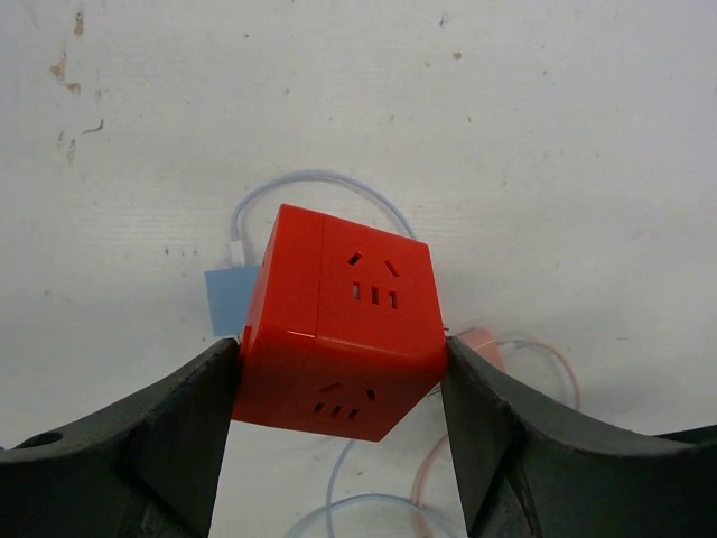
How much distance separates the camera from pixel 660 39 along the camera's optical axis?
0.347m

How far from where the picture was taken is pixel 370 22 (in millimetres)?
308

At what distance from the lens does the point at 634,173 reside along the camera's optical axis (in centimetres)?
34.5

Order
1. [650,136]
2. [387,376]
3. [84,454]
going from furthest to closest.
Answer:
[650,136]
[387,376]
[84,454]

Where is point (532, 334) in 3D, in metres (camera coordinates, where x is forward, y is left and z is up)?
(0.332, -0.127, -0.047)

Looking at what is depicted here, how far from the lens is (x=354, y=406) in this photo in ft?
0.459

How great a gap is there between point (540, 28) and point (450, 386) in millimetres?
318

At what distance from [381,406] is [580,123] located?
300 millimetres

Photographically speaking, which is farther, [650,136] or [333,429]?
[650,136]

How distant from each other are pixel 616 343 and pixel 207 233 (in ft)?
1.051

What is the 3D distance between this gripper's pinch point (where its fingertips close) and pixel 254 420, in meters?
0.040

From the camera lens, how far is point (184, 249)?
0.949 feet

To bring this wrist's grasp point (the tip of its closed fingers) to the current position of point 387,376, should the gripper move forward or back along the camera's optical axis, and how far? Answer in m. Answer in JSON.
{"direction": "back", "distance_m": 0.021}

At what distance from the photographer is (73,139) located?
0.908 feet

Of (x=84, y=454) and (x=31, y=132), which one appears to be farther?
(x=31, y=132)

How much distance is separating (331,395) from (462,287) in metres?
0.206

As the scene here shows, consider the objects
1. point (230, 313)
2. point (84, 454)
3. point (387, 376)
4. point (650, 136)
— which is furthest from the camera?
point (650, 136)

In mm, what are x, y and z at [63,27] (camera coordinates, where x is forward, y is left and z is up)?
(275, 193, 156)

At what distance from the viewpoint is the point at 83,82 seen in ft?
0.910

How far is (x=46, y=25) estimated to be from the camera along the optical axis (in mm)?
273

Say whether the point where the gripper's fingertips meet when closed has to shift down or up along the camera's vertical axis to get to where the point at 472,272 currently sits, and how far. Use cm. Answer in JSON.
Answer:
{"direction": "up", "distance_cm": 2.4}

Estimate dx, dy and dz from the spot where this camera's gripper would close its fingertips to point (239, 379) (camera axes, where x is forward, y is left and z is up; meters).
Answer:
(-0.012, 0.031, -0.009)

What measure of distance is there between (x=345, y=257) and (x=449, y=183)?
20.2 centimetres

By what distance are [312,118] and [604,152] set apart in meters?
0.228

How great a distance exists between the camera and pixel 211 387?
114 millimetres

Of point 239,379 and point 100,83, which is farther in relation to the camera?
point 100,83

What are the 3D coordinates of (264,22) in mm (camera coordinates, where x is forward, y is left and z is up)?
(296, 69, 171)
